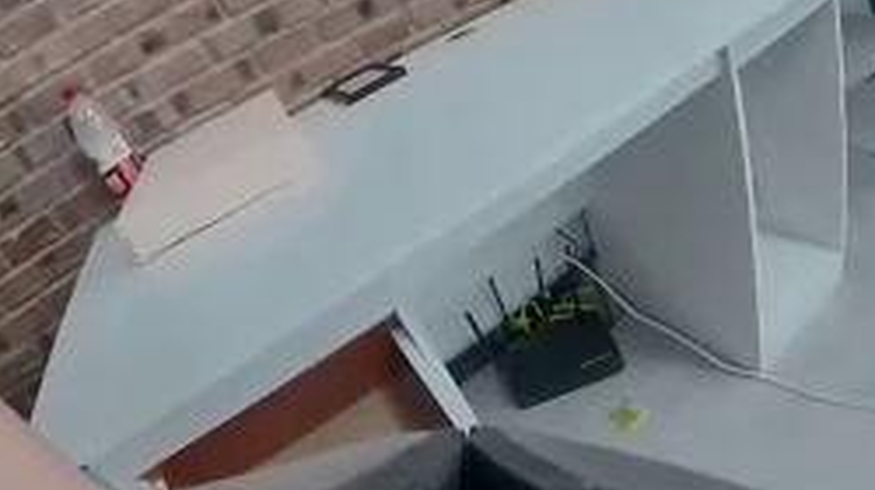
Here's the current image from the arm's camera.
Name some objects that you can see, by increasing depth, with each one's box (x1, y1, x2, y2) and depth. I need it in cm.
1. cardboard box: [119, 91, 312, 262]; 60.4 cm
2. plastic bottle with red cap: [63, 84, 144, 200]; 72.4 cm

